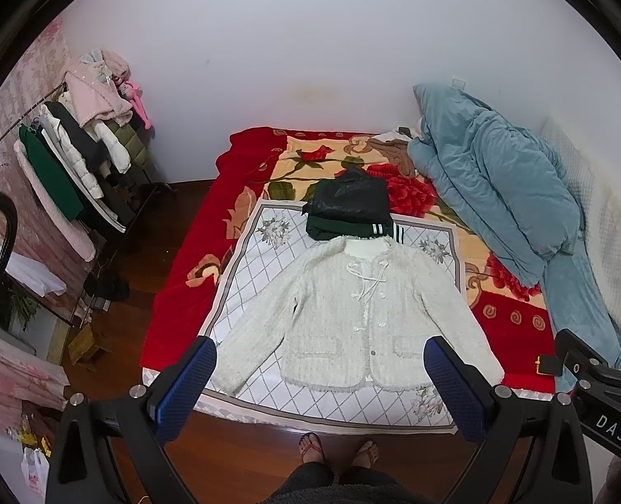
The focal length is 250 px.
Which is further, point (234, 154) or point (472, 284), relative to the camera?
point (234, 154)

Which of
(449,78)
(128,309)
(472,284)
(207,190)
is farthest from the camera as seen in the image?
(207,190)

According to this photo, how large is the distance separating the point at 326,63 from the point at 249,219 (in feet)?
3.060

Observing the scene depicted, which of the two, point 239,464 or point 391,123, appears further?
point 391,123

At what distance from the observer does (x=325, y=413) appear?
1.975 feet

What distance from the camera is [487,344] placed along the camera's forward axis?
641 millimetres

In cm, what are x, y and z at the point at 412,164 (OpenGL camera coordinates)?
(51.6, 45.0, -116.3)

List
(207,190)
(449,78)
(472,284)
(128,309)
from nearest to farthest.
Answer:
(472,284), (449,78), (128,309), (207,190)

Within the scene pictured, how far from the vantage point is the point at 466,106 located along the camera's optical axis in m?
0.913

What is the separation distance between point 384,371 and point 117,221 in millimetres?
1693

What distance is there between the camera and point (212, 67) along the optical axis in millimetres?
1103

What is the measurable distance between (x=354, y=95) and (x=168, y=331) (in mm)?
1438

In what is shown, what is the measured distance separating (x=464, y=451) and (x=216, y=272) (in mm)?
1401

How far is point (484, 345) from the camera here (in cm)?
63.9

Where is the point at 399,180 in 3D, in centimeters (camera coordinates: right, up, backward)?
(42.2, 34.5, -112.4)

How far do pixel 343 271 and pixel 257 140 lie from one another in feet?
3.158

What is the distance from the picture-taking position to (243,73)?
44.88 inches

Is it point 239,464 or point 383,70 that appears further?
point 383,70

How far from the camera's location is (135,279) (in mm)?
1440

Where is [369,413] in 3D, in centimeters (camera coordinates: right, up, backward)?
(16.3, -45.2, -59.2)

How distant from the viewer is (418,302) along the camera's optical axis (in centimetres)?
76.6

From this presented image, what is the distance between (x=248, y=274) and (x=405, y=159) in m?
0.961

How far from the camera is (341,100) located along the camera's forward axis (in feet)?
4.080
